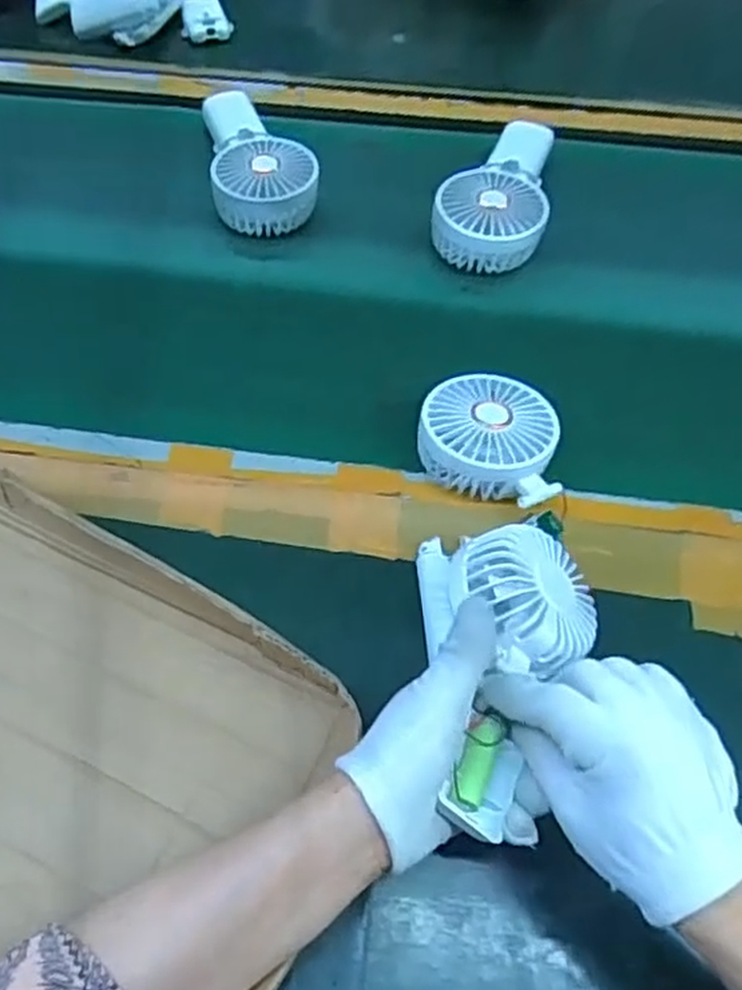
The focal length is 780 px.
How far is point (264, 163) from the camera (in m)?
0.66
